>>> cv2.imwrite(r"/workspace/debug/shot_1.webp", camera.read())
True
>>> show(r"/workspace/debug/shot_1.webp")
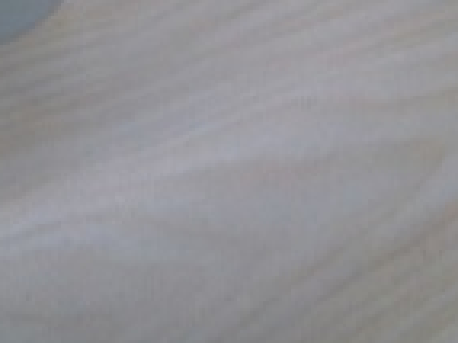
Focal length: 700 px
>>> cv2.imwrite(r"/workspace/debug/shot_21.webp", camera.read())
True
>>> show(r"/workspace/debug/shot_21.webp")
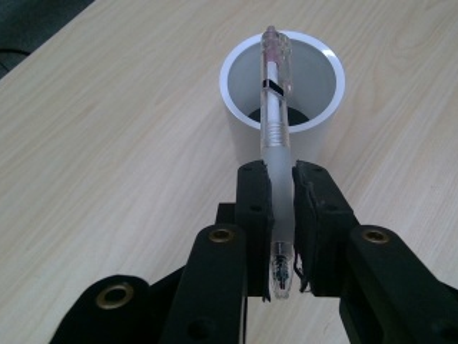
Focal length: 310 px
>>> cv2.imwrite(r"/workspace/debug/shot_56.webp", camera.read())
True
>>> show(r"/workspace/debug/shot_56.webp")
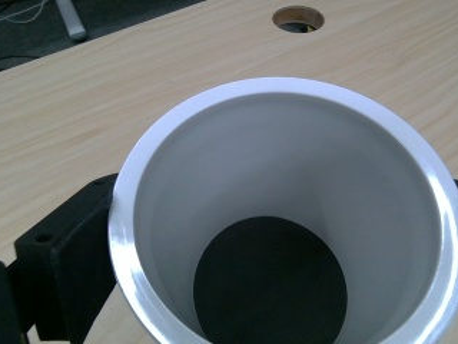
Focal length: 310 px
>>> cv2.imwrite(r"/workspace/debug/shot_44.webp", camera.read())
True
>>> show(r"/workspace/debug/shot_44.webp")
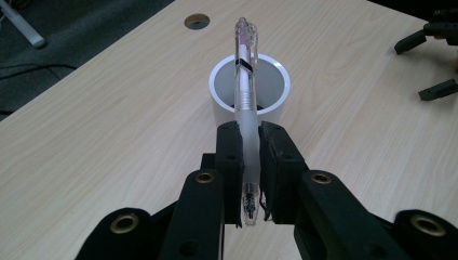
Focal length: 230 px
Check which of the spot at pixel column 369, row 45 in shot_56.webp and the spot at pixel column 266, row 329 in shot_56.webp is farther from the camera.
spot at pixel column 369, row 45 in shot_56.webp
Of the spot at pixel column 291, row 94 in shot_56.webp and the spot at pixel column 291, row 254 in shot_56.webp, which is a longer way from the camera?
spot at pixel column 291, row 254 in shot_56.webp
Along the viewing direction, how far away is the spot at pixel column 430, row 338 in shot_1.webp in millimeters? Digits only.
158
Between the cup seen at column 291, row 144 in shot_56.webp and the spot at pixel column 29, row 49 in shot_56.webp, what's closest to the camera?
cup seen at column 291, row 144 in shot_56.webp
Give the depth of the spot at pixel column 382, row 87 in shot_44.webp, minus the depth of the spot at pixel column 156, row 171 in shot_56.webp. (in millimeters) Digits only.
274
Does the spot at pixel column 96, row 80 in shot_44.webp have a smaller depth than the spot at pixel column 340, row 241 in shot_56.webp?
No
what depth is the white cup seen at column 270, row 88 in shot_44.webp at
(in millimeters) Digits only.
288
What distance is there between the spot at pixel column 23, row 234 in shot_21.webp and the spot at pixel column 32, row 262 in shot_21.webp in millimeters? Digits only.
29
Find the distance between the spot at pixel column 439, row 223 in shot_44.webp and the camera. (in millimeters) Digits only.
57
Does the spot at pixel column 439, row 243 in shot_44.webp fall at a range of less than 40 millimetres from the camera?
No
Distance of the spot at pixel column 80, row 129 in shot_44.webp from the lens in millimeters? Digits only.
335
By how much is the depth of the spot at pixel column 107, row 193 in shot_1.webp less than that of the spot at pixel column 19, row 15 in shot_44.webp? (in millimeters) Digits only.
1218
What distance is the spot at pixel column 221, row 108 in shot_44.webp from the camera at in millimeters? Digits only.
241
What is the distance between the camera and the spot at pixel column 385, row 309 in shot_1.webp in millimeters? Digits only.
160
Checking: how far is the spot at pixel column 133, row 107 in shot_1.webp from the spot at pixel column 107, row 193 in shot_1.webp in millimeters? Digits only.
26
